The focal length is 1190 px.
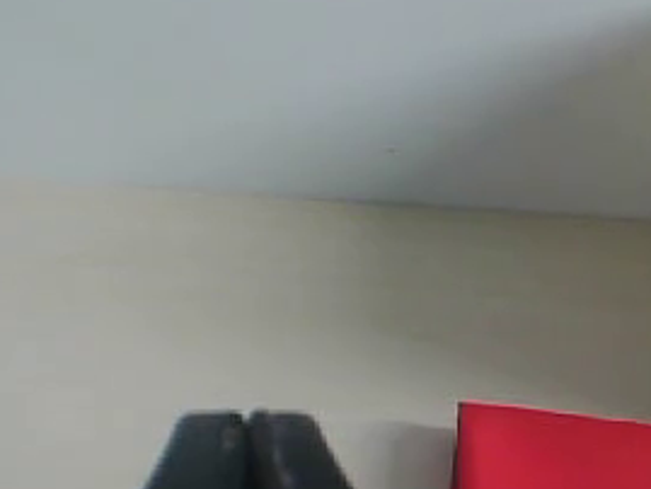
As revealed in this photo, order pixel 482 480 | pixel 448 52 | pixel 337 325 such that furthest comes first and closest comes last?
pixel 448 52 > pixel 337 325 > pixel 482 480

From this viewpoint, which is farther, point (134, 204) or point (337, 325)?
point (134, 204)

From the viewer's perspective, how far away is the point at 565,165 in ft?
2.28

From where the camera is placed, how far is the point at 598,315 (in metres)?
0.61

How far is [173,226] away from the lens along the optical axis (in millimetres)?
678

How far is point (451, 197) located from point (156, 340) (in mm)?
224

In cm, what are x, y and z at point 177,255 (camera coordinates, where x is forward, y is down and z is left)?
(64.5, 0.6, 8.0)

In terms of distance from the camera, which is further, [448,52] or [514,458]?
[448,52]

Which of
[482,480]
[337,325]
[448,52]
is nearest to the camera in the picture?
[482,480]

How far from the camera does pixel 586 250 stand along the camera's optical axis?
672 mm

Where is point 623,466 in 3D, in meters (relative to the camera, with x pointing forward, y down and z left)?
(0.480, 0.086, -0.115)

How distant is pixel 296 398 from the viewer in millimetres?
527

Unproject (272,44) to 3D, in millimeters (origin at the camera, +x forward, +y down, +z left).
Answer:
(677, -115, 30)

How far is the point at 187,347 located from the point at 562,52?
270 millimetres

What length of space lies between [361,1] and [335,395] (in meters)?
0.24

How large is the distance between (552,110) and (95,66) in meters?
0.27

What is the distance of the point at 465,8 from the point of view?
25.88 inches

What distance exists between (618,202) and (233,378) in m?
0.28

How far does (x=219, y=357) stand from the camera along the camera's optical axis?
556 mm

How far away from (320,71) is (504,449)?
0.911 feet

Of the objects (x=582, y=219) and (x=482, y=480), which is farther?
(x=582, y=219)

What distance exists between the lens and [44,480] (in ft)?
1.54

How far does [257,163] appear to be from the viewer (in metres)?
0.71
